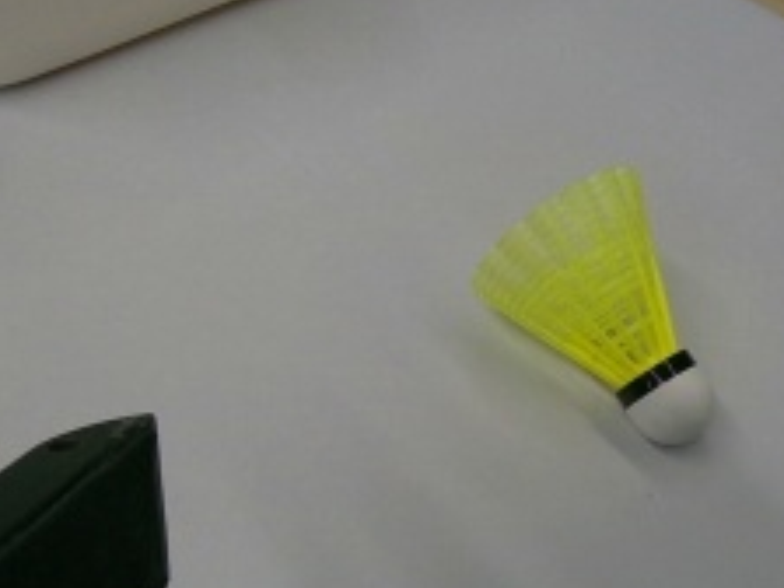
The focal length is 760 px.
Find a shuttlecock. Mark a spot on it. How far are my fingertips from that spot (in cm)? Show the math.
Where the fingertips would meet: pixel (516, 439), depth ≈ 11.2 cm
Shuttlecock: pixel (600, 302), depth ≈ 22.8 cm
Ahead = object depth - fingertip depth = 22.8 - 11.2 = 11.6 cm
Right of the fingertips ≈ 3.4 cm
Down from the fingertips ≈ -3.3 cm
Straight-line distance = √(ahead² + right² + down²) = √(11.6² + 3.4² + (-3.3)²) = 12.5 cm
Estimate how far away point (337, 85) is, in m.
0.34
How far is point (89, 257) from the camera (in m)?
0.28
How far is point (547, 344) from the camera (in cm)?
25.9
